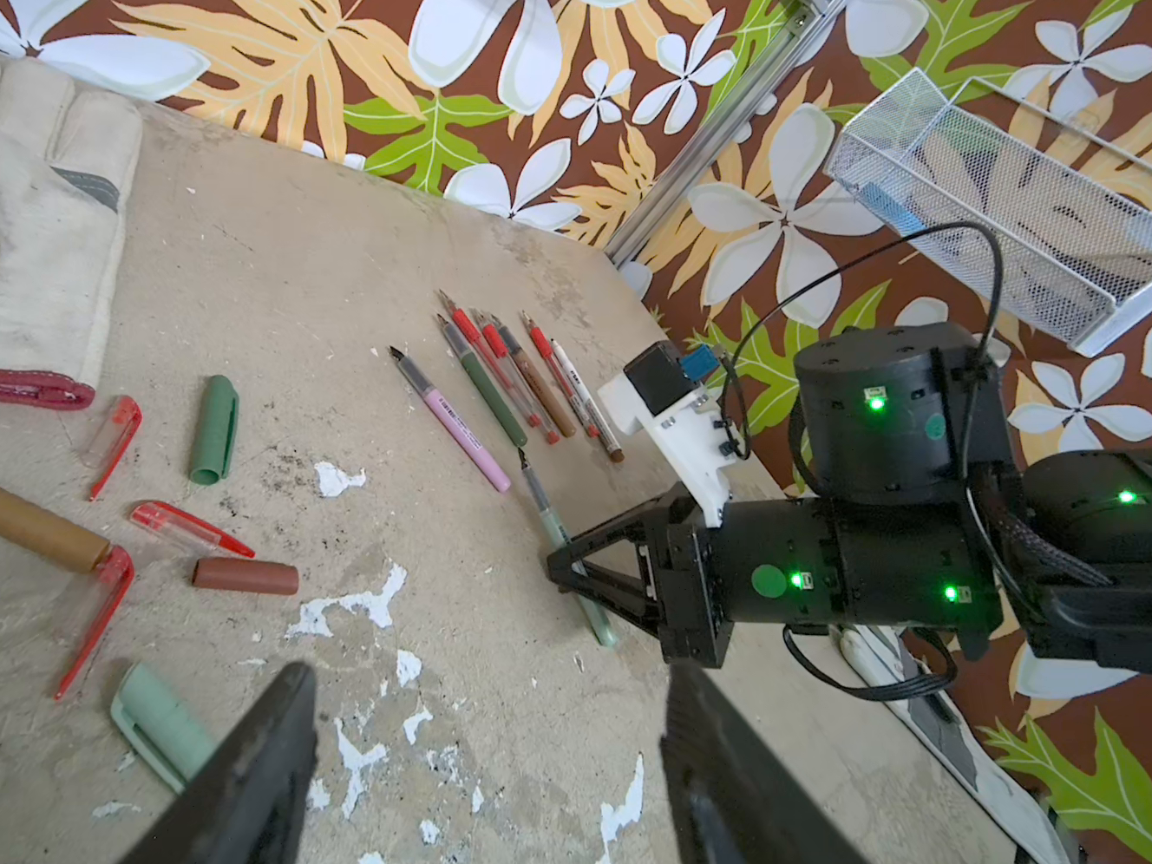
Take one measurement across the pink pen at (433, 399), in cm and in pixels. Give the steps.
Actual size: about 12.2 cm
Edges: (391, 347), (507, 489)
Size in the image = sqrt((507 - 391)^2 + (489 - 347)^2) = 183 px
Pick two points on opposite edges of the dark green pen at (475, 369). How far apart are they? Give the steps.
Actual size: about 11.8 cm
Edges: (443, 317), (523, 446)
Size in the image = sqrt((523 - 443)^2 + (446 - 317)^2) = 152 px
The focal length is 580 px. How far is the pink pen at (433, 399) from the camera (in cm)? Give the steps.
Distance = focal length * actual size / size in the image = 580 * 12.2 / 183 = 38.7 cm
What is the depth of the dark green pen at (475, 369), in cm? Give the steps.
Distance = focal length * actual size / size in the image = 580 * 11.8 / 152 = 45.0 cm
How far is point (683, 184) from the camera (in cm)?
84.2
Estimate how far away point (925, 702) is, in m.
0.522
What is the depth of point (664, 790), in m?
0.312
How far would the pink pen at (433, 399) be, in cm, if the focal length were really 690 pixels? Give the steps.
Distance = focal length * actual size / size in the image = 690 * 12.2 / 183 = 46.0 cm
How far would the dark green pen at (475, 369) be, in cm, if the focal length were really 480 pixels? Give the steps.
Distance = focal length * actual size / size in the image = 480 * 11.8 / 152 = 37.3 cm
